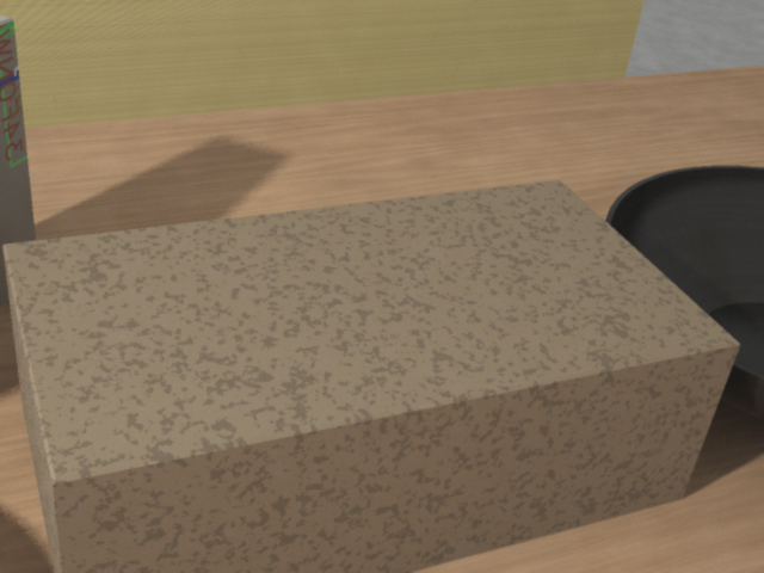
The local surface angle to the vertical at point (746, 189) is 22 deg.
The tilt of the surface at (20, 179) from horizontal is 90 deg.
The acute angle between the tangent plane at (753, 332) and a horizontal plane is 0 deg.
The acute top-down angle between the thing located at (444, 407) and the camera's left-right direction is 23 deg.
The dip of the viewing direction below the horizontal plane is 34 deg.
